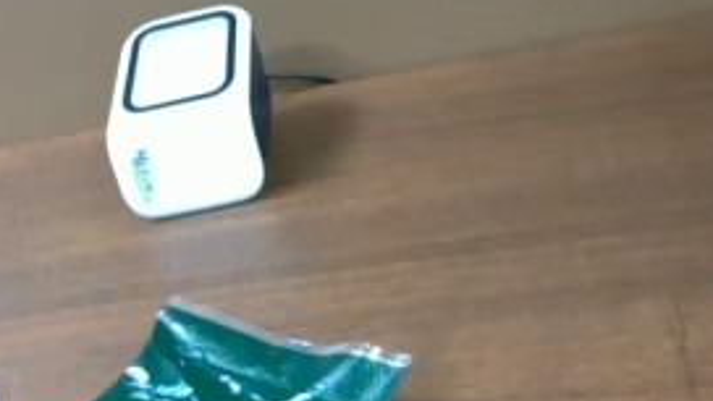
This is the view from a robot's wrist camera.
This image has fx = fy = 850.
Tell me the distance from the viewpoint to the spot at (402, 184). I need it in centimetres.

49.3

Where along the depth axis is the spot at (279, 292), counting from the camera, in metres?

0.438

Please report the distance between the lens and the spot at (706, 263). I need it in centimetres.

37.3

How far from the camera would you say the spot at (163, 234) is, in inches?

20.3

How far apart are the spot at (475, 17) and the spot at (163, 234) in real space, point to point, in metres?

0.265

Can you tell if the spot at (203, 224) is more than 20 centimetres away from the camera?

yes

